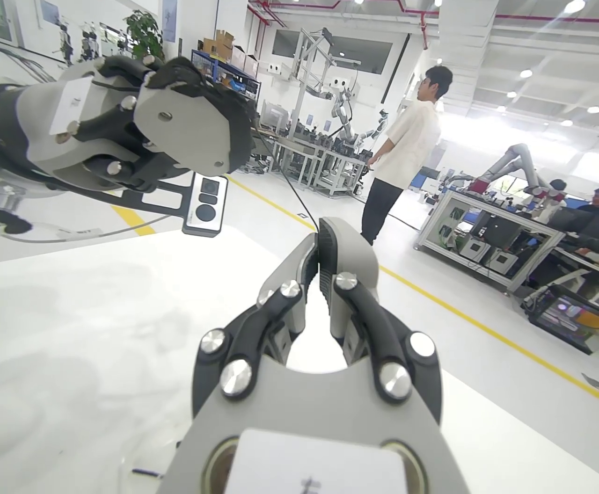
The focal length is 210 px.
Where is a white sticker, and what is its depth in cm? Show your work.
Pixel: (271, 462)
Edges: (233, 461), (402, 461)
Apparent span = 402 - 233 = 169 px
Real span ~ 3.4 cm
Distance = focal length * real span / apparent span = 210 * 3.4 / 169 = 4.2 cm
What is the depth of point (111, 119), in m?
0.10
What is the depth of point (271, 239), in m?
2.02
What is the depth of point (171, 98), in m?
0.10
